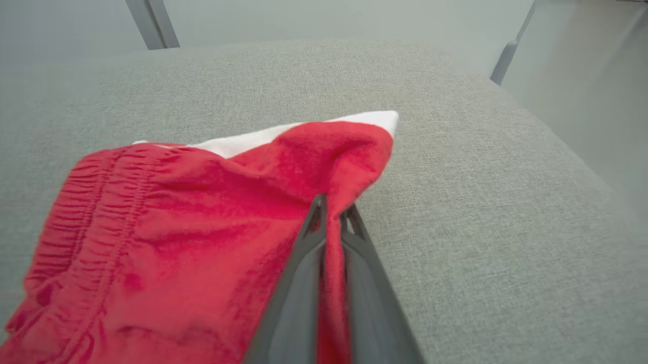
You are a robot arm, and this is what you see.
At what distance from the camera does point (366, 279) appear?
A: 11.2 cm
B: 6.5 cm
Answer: B
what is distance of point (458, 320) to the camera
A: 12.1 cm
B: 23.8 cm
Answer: A
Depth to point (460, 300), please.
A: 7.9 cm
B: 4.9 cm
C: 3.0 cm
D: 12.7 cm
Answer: D
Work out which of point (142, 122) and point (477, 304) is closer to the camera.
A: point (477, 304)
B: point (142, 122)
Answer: A
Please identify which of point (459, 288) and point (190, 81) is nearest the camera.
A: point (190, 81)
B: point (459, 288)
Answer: B
